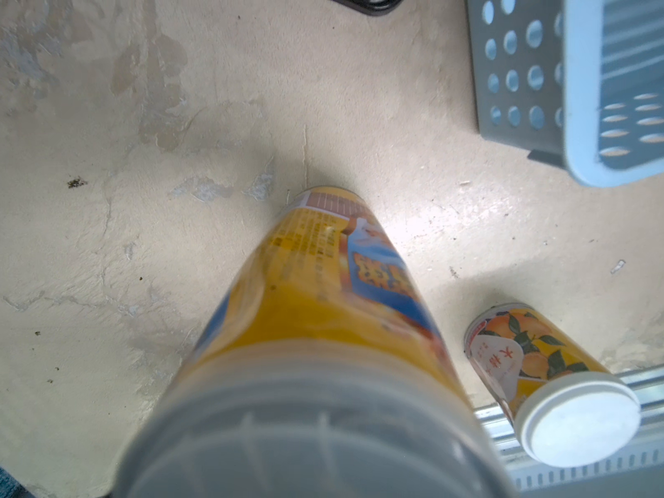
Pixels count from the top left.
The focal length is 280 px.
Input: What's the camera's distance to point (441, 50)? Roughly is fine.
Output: About 157 mm.
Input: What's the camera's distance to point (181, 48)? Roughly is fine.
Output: About 146 mm.
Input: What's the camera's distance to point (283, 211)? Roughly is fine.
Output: About 173 mm.
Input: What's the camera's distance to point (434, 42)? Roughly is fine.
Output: About 155 mm.
